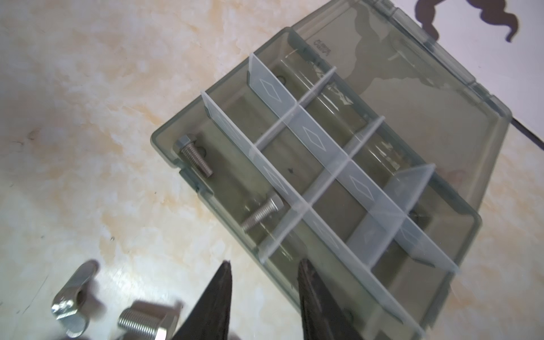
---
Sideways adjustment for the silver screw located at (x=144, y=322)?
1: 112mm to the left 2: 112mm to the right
1
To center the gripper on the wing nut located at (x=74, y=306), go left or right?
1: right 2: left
2
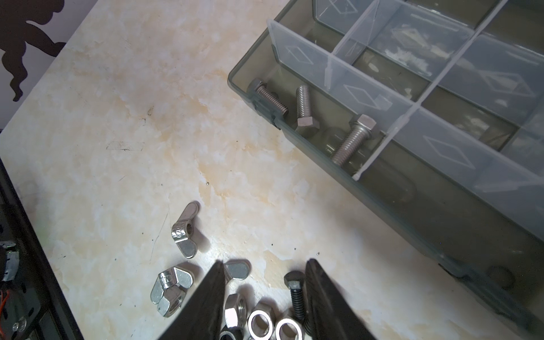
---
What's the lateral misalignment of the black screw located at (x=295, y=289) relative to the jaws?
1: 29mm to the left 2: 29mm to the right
2
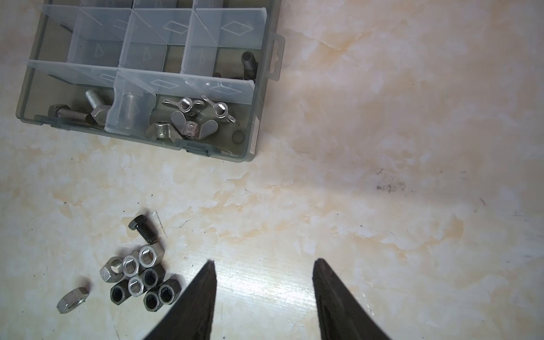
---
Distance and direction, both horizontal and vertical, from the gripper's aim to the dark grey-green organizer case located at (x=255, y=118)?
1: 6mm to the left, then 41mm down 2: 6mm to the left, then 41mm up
2
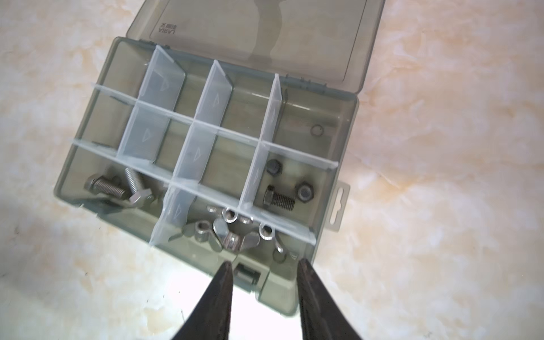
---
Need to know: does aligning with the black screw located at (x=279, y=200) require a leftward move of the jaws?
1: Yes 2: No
2
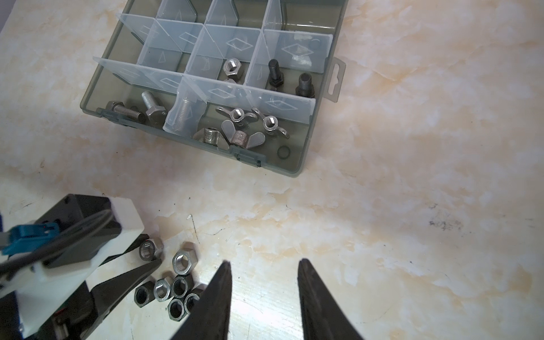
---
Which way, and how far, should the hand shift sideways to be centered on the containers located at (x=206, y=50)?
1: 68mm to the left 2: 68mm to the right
1
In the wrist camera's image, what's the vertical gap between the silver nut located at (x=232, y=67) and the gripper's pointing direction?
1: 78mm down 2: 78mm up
2
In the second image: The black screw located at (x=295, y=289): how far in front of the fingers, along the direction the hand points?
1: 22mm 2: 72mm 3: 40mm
3
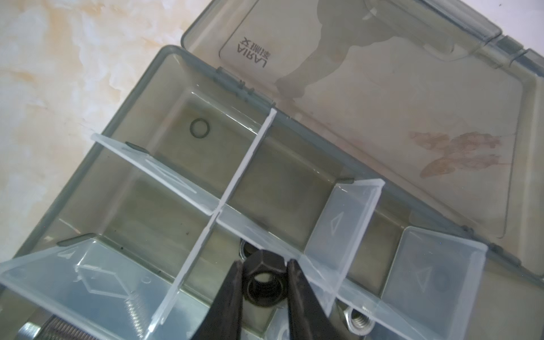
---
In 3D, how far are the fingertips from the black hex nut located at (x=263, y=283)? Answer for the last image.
7mm
